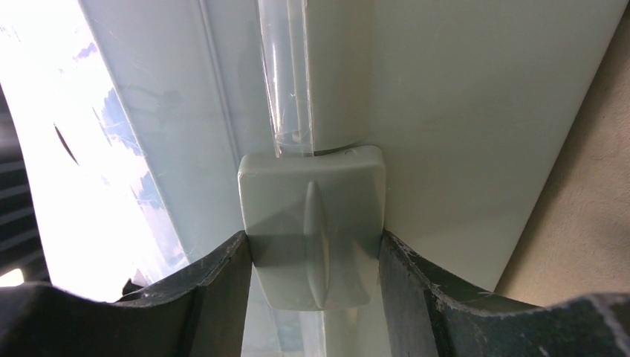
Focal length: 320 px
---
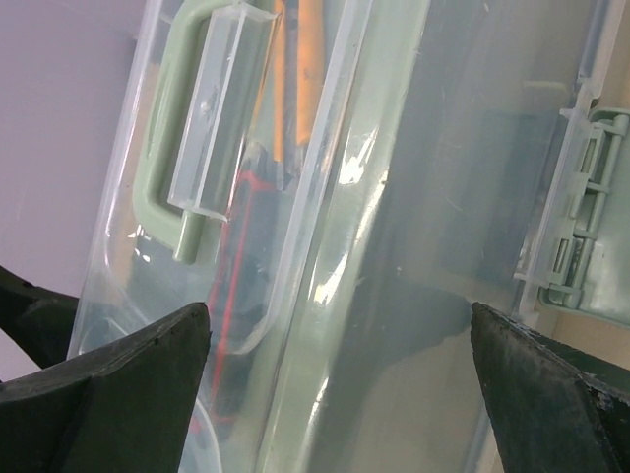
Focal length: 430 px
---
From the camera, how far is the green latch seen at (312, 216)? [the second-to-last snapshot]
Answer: around 124 millimetres
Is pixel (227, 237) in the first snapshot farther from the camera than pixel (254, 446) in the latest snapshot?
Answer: yes
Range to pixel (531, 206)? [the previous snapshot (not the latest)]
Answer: around 147 millimetres
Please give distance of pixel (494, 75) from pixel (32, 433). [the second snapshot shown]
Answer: around 146 millimetres
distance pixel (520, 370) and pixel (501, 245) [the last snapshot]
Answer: around 64 millimetres
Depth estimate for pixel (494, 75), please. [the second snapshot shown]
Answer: around 134 millimetres
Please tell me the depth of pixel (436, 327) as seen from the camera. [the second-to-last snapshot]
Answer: around 72 millimetres
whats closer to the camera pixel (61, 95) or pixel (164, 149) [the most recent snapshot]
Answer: pixel (164, 149)
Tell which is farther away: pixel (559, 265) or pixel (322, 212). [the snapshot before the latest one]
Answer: pixel (559, 265)
